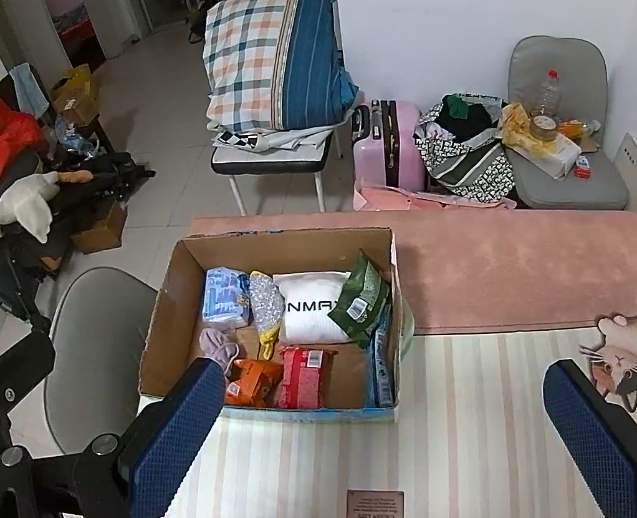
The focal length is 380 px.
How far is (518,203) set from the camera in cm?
107.9

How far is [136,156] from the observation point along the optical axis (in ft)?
7.253

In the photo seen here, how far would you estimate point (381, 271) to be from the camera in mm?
599

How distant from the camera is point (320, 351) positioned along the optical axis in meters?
0.528

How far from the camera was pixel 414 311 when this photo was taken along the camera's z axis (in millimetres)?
564

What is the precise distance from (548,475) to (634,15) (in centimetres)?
131.4

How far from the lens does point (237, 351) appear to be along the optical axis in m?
0.553

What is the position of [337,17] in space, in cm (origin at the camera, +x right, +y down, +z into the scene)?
(3.6, -85.0, 116.5)

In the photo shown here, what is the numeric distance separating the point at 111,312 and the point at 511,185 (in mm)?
1143

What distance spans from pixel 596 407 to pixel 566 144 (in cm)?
123.1

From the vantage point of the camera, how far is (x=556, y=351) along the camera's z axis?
0.481 metres

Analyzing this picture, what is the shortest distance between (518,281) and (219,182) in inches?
64.80

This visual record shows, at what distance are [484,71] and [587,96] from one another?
384mm

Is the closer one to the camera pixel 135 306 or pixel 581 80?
pixel 135 306

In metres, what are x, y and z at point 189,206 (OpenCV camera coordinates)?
(-0.658, -0.258, 1.851)

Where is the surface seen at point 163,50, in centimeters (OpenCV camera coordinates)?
(-164.9, -204.4, 325.0)

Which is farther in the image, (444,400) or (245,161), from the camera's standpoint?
(245,161)

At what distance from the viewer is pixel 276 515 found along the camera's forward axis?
1.418 feet

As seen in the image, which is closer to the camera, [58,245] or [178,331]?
[178,331]

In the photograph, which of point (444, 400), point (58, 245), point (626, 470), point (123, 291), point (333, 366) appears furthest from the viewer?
point (58, 245)

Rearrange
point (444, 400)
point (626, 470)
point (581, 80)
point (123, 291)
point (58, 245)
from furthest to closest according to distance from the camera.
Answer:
point (58, 245), point (581, 80), point (123, 291), point (444, 400), point (626, 470)

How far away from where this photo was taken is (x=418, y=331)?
0.545m

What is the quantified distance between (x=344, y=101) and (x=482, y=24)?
0.531m
